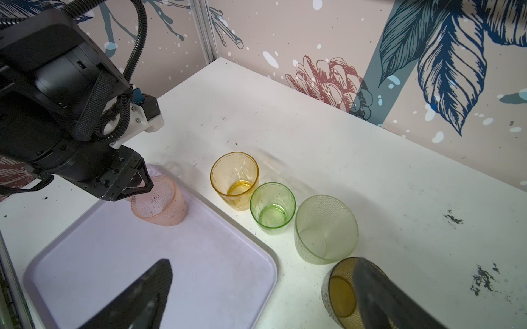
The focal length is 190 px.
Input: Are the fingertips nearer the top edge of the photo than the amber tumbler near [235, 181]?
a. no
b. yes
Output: a.
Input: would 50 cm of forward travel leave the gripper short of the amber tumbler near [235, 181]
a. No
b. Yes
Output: a.
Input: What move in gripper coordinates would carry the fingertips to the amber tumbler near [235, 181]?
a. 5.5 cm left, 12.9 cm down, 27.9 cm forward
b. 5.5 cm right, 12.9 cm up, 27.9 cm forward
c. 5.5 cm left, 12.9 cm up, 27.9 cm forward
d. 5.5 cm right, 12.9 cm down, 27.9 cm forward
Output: a.
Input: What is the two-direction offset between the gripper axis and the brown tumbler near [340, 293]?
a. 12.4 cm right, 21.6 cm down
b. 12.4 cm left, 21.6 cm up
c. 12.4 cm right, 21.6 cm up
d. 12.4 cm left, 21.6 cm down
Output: a.
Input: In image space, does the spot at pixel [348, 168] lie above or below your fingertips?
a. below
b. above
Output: b.
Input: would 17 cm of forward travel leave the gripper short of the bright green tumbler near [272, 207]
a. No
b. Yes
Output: b.
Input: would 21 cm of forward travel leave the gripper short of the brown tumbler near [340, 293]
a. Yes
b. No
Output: b.
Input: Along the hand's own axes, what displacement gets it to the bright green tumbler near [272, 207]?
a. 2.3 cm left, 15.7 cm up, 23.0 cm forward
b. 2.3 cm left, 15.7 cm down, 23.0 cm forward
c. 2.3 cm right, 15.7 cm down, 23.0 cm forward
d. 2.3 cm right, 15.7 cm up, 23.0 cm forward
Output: c.
